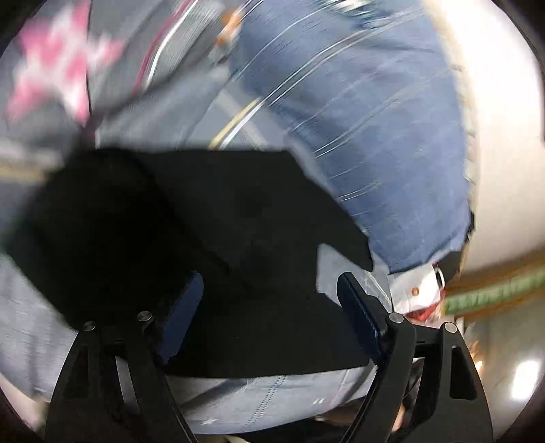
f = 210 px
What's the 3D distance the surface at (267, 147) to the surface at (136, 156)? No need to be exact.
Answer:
19 cm
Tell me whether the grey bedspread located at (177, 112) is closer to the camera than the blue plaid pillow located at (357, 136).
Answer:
yes
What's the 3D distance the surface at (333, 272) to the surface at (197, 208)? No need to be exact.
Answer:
23 cm
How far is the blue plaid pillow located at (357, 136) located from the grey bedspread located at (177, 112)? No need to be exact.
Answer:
32 cm
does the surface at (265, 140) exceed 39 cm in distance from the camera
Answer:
no
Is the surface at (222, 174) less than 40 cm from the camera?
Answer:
yes
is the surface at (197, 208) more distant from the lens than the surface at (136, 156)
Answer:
yes
